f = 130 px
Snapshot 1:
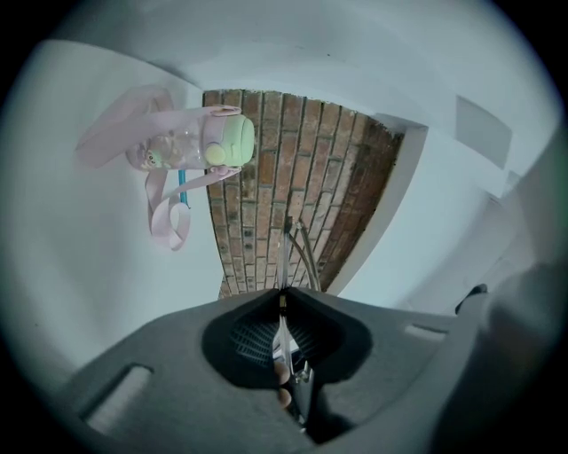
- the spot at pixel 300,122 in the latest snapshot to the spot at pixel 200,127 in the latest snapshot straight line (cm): 34
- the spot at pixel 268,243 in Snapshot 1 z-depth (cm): 61
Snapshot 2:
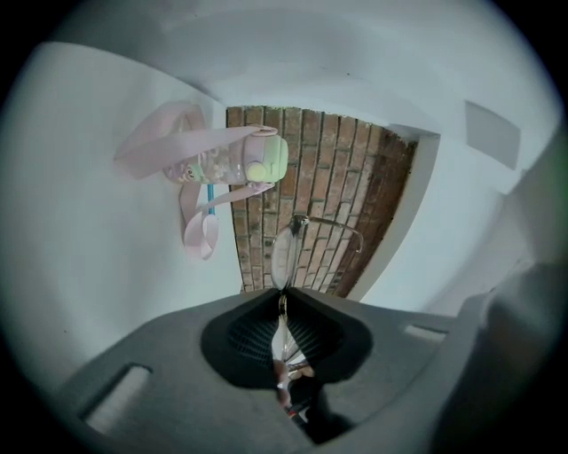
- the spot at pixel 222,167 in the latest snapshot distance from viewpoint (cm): 15
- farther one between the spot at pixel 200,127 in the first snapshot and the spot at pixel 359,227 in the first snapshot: spot at pixel 359,227 in the first snapshot
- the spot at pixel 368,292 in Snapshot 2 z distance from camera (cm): 61
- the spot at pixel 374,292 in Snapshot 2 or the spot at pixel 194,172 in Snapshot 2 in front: spot at pixel 194,172 in Snapshot 2
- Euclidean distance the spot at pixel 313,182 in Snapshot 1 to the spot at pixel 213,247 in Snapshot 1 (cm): 48
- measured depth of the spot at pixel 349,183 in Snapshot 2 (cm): 46
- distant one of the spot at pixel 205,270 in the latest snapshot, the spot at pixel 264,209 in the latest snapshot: spot at pixel 264,209 in the latest snapshot
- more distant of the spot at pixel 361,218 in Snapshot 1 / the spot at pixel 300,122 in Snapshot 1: spot at pixel 361,218 in Snapshot 1
